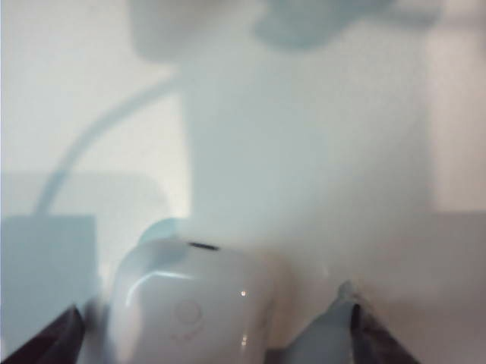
Reaching the earphone case at (190, 304) means the fingers travel 0.005m left, 0.013m up and 0.006m back.
